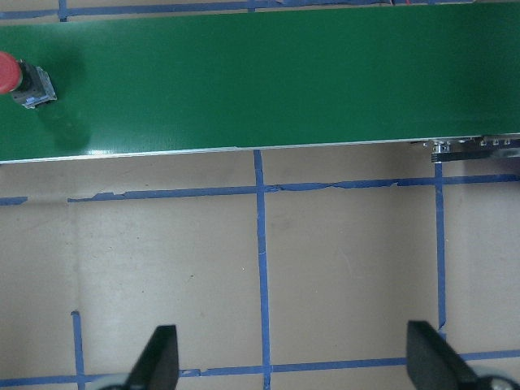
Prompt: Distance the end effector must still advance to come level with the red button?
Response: Around 21.2 centimeters.

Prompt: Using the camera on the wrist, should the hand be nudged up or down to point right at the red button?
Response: Up.

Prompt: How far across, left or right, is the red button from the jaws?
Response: Left: 25.0 centimeters.

